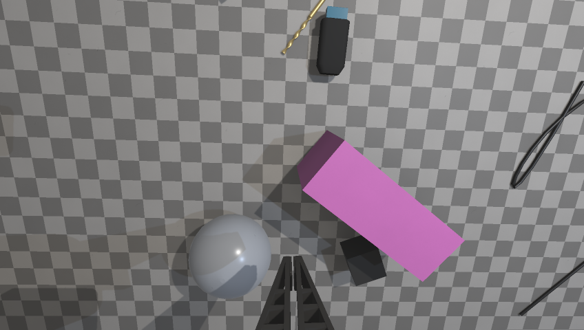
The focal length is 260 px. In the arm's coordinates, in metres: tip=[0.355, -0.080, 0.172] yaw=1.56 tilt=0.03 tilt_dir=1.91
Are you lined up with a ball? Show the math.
Ball: at (229, 256)
Spot straight below the gripper: (288, 199)
Offset right in the picture: about -0.044 m
Offset up in the picture: about -0.018 m
Picture right, in the arm's axes = (cos(yaw), sin(yaw)) = (cos(1.56), sin(1.56)) = (0.011, 1.000)
Picture up, in the arm's axes = (-sin(yaw), cos(yaw)) = (-1.000, 0.011)
Move = offset right * picture right + offset up * picture up = -0.044 * (0.011, 1.000) + (-0.018) * (-1.000, 0.011) = (0.018, -0.044) m
Goal = tip + move = (0.355, -0.080) + (0.018, -0.044) = (0.373, -0.124) m
Length of the move = sqrt(0.018^2 + (-0.044)^2) = 0.048 m
Lined up (within 0.02 m)? 0.048 >= 0.02, so no
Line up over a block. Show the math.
Block: at (375, 206)
Spot straight below the gripper: (288, 199)
Offset right in the picture: about 0.059 m
Offset up in the picture: about 0.018 m (measured in the arm's xy plane; from this camera angle, the point appears below the landing spot)
Picture right, in the arm's axes = (cos(yaw), sin(yaw)) = (cos(1.56), sin(1.56)) = (0.011, 1.000)
Picture up, in the arm's axes = (-sin(yaw), cos(yaw)) = (-1.000, 0.011)
Move = offset right * picture right + offset up * picture up = 0.059 * (0.011, 1.000) + 0.018 * (-1.000, 0.011) = (-0.017, 0.059) m
Goal = tip + move = (0.355, -0.080) + (-0.017, 0.059) = (0.338, -0.021) m
Length of the move = sqrt((-0.017)^2 + 0.059^2) = 0.061 m
Lined up before moving (within 0.02 m)? 0.061 >= 0.02, so no
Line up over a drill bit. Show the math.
Drill bit: at (304, 24)
Spot straight below the gripper: (288, 199)
Offset right in the picture: about 0.016 m
Offset up in the picture: about 0.149 m
Picture right, in the arm's axes = (cos(yaw), sin(yaw)) = (cos(1.56), sin(1.56)) = (0.011, 1.000)
Picture up, in the arm's axes = (-sin(yaw), cos(yaw)) = (-1.000, 0.011)
Move = offset right * picture right + offset up * picture up = 0.016 * (0.011, 1.000) + 0.149 * (-1.000, 0.011) = (-0.149, 0.018) m
Goal = tip + move = (0.355, -0.080) + (-0.149, 0.018) = (0.206, -0.062) m
Length of the move = sqrt((-0.149)^2 + 0.018^2) = 0.150 m
Lined up before moving (within 0.02 m)? 0.150 >= 0.02, so no
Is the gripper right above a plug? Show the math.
Plug: at (332, 41)
Spot straight below the gripper: (288, 199)
Offset right in the picture: about 0.037 m
Offset up in the picture: about 0.133 m
Picture right, in the arm's axes = (cos(yaw), sin(yaw)) = (cos(1.56), sin(1.56)) = (0.011, 1.000)
Picture up, in the arm's axes = (-sin(yaw), cos(yaw)) = (-1.000, 0.011)
Move = offset right * picture right + offset up * picture up = 0.037 * (0.011, 1.000) + 0.133 * (-1.000, 0.011) = (-0.133, 0.038) m
Goal = tip + move = (0.355, -0.080) + (-0.133, 0.038) = (0.222, -0.042) m
Length of the move = sqrt((-0.133)^2 + 0.038^2) = 0.138 m
Lined up (within 0.02 m)? 0.138 >= 0.02, so no
